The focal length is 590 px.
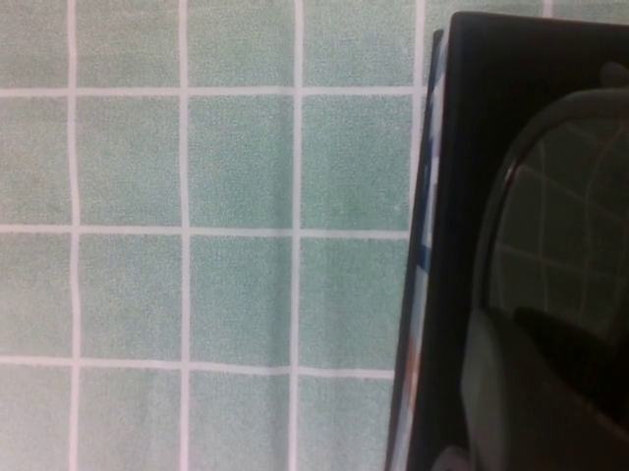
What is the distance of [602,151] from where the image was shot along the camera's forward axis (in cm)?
11.9

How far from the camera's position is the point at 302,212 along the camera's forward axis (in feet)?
0.657

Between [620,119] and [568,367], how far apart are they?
0.050m

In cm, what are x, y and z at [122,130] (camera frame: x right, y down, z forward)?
(-6.4, -3.9, 20.6)

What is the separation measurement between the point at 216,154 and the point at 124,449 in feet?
0.358

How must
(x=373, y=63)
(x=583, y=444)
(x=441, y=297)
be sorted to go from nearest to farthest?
(x=583, y=444) < (x=441, y=297) < (x=373, y=63)

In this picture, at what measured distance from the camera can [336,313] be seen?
0.201 meters

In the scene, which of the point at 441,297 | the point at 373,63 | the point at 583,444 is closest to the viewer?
the point at 583,444

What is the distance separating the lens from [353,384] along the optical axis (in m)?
0.201

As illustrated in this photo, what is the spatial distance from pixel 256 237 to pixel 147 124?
5.4 cm

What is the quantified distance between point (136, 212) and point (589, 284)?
5.73 inches

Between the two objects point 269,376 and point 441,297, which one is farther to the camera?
point 269,376

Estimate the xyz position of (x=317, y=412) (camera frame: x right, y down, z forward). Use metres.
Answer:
(0.004, 0.058, 0.202)

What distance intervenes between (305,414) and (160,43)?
5.36 inches

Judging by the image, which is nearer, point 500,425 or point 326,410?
point 500,425

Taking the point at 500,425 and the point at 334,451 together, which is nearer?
the point at 500,425

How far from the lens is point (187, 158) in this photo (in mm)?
203

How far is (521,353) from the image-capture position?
93mm

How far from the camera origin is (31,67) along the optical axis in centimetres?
20.8

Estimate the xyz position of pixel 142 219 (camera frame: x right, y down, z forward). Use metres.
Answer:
(-0.057, -0.008, 0.206)

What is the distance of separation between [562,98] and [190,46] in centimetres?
12.8

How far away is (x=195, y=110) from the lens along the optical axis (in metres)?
0.203

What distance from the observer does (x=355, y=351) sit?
0.200 m
